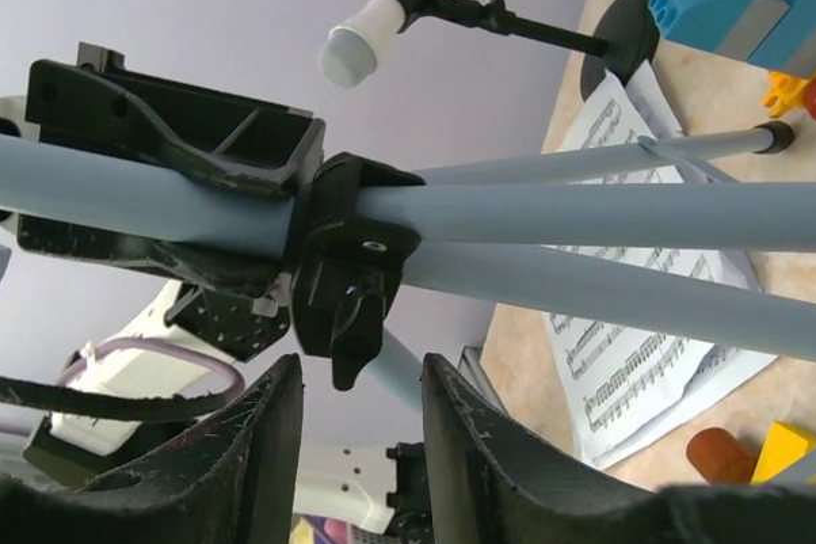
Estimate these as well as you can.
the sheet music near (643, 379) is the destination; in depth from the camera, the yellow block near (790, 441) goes farther
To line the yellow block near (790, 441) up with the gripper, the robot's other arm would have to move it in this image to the left.
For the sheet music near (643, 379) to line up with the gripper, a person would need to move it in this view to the left.
